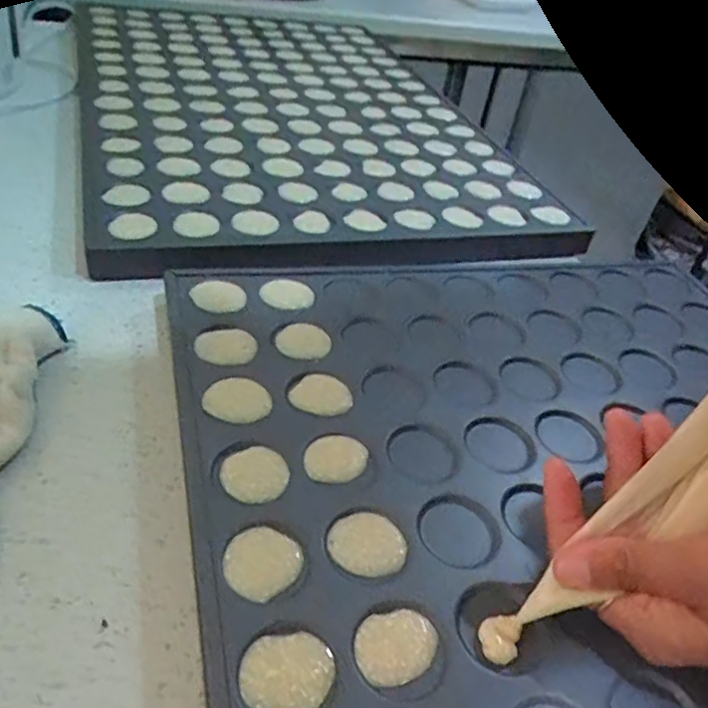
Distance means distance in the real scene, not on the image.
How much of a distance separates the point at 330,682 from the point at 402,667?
0.089 feet

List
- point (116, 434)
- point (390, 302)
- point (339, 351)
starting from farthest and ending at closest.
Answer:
point (390, 302)
point (339, 351)
point (116, 434)

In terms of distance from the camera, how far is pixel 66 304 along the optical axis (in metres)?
0.378

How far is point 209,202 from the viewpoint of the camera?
0.444 meters

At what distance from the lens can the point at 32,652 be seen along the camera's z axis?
0.749 ft

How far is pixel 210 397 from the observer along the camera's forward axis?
305 mm

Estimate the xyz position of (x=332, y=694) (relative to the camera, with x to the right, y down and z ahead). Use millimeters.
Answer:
(-8, 118, 211)

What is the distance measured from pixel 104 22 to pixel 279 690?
67.2 centimetres

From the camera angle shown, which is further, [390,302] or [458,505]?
[390,302]

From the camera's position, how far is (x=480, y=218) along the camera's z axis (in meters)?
0.496

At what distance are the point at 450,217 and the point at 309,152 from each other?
13.8cm

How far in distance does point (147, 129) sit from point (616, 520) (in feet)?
1.524

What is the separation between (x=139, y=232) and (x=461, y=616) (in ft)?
1.006

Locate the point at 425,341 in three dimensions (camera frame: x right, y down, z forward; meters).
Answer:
(0.043, -0.008, 0.372)

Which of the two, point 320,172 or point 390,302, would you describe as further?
point 320,172

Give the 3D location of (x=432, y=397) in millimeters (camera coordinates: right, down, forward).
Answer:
(43, 24, 334)

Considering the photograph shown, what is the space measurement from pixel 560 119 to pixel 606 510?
123.8 centimetres

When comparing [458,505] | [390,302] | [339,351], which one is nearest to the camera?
[458,505]

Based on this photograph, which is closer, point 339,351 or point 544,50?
point 339,351

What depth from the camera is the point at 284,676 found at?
212 mm

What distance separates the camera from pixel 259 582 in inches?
9.39

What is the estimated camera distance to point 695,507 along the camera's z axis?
22.8 centimetres

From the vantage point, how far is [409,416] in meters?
0.319
